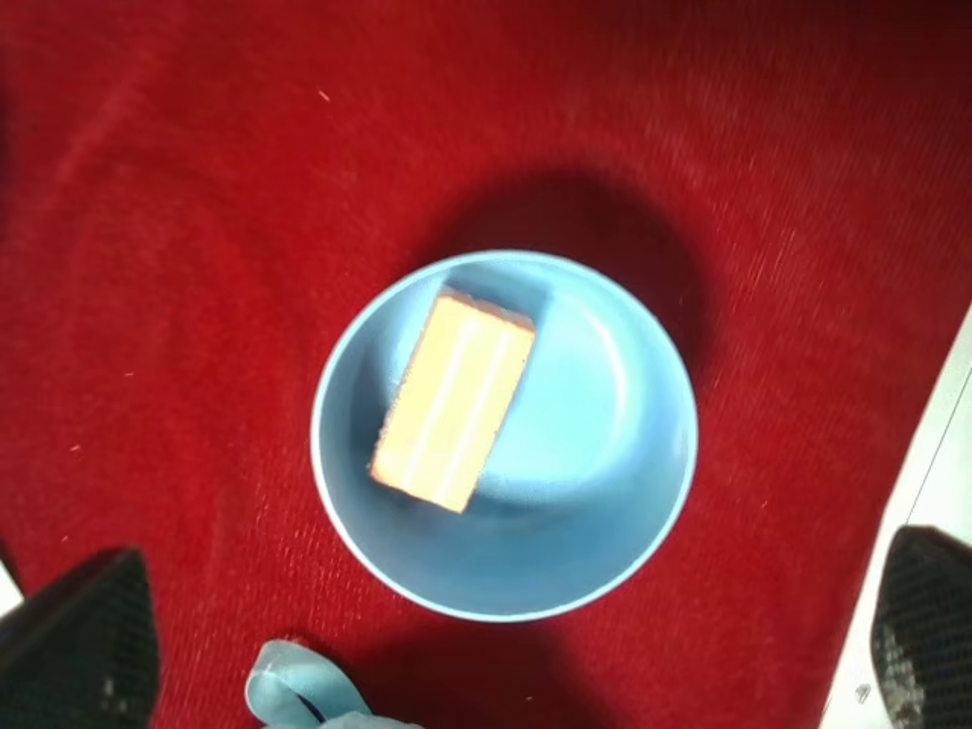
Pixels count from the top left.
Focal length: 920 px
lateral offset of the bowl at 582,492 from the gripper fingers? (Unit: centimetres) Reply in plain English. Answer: The left-right offset of the bowl at 582,492 with respect to the end effector is 3 cm to the right.
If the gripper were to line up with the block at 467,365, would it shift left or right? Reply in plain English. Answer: To grasp the block at 467,365, the jaws have to slide left.
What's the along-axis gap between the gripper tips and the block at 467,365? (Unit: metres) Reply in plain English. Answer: The block at 467,365 lies ahead of the gripper tips, along the gripper axis, by 0.17 m.
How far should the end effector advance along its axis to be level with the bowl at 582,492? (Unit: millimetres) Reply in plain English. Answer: The axial distance from the jaws to the bowl at 582,492 is 185 mm.
